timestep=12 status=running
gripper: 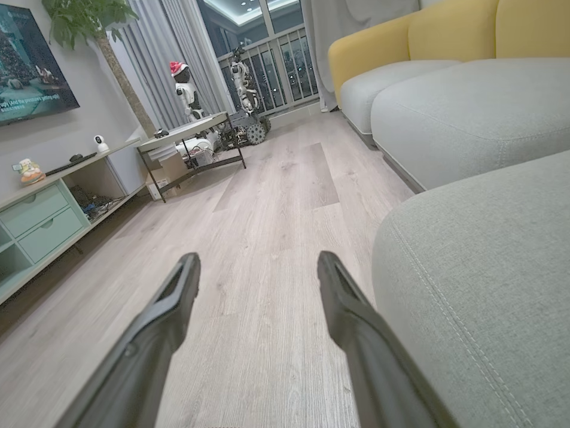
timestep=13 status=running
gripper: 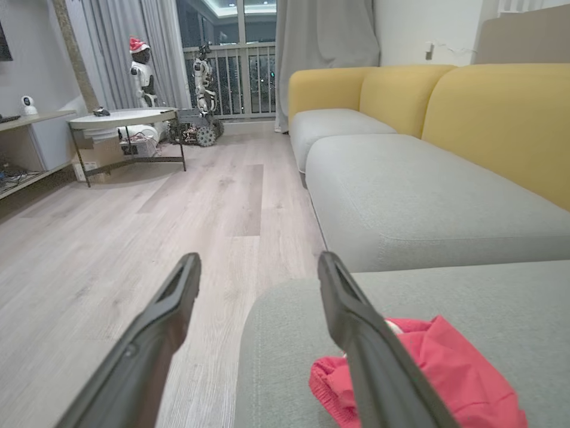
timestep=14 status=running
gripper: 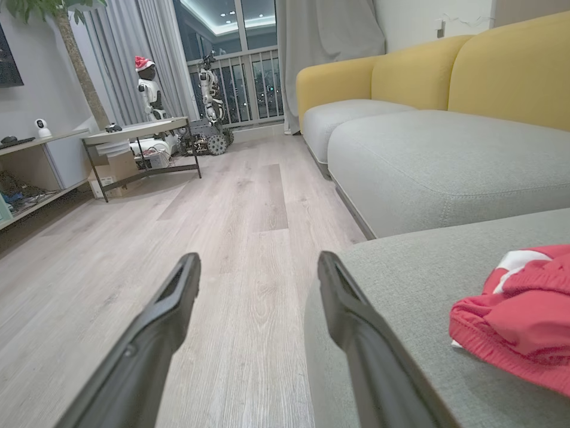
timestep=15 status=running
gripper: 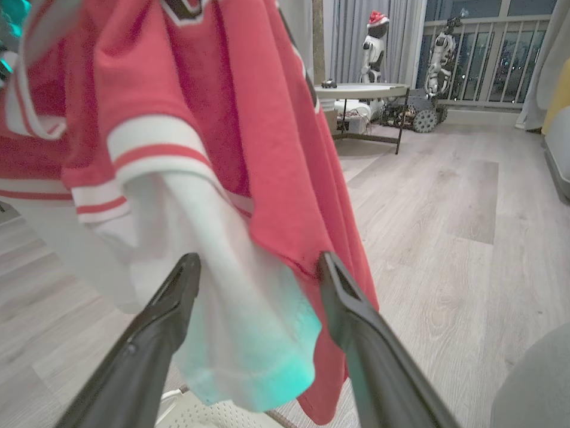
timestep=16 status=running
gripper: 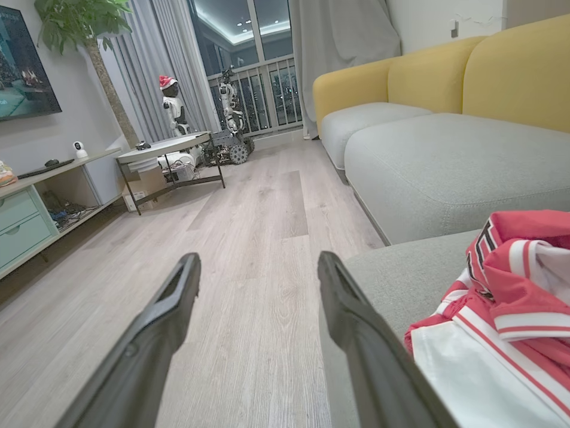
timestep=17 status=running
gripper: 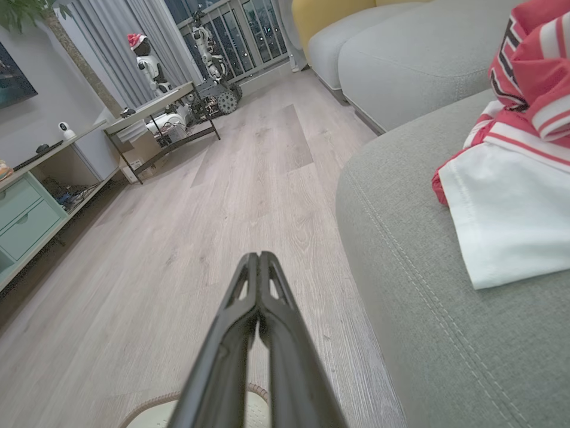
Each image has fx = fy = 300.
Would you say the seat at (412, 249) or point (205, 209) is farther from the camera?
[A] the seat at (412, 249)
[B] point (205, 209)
[B] point (205, 209)
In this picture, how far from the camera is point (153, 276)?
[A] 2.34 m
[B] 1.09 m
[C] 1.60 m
[B] 1.09 m
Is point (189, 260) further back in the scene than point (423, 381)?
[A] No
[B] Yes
[B] Yes
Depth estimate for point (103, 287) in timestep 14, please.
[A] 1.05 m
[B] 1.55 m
[A] 1.05 m
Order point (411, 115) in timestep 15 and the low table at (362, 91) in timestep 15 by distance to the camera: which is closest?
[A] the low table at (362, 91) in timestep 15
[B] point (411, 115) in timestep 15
[A] the low table at (362, 91) in timestep 15
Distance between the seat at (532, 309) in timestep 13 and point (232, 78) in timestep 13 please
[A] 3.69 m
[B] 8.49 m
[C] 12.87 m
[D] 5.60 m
[A] 3.69 m
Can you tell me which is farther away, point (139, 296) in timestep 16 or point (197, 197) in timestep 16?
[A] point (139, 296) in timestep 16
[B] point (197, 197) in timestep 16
[B] point (197, 197) in timestep 16
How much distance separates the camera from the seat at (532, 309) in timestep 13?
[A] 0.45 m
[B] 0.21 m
[A] 0.45 m
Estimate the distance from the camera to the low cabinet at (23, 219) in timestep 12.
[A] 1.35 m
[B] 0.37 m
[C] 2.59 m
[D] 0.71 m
[A] 1.35 m
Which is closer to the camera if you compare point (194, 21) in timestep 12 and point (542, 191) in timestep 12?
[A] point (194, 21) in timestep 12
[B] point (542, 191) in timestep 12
[B] point (542, 191) in timestep 12
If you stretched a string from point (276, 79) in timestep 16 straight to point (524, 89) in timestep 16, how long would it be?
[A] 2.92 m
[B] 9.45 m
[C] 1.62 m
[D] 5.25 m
[A] 2.92 m
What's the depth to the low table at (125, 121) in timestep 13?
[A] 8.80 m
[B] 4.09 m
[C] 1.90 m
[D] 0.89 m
[C] 1.90 m
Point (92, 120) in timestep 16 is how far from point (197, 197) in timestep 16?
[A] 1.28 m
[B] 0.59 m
[A] 1.28 m
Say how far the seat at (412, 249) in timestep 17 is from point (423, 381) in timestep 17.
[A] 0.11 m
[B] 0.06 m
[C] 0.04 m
[A] 0.11 m
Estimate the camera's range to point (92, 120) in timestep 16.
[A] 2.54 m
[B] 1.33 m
[A] 2.54 m
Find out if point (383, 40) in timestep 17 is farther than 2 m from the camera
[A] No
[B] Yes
[A] No
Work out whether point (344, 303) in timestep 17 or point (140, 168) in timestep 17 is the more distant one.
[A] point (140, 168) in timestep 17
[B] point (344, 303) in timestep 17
[A] point (140, 168) in timestep 17
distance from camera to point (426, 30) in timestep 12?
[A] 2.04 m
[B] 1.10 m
[A] 2.04 m
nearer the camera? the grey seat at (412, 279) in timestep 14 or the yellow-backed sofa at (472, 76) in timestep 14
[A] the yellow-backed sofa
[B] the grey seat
[B] the grey seat
